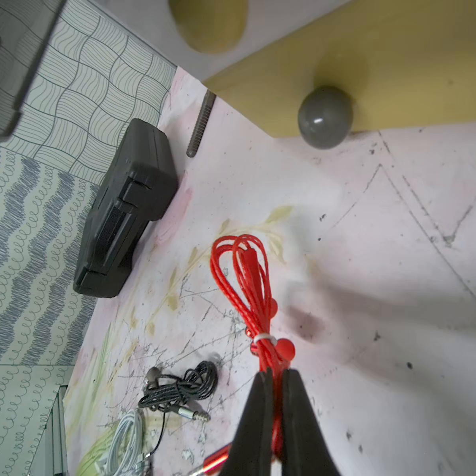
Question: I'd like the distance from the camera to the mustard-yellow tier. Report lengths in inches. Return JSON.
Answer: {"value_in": 3.6}

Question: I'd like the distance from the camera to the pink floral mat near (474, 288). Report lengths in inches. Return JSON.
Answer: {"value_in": 4.1}

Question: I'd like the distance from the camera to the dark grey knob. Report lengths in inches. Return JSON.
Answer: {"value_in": 5.1}

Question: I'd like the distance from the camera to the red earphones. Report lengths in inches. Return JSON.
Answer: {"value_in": 4.9}

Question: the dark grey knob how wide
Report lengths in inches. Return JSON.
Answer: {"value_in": 1.1}

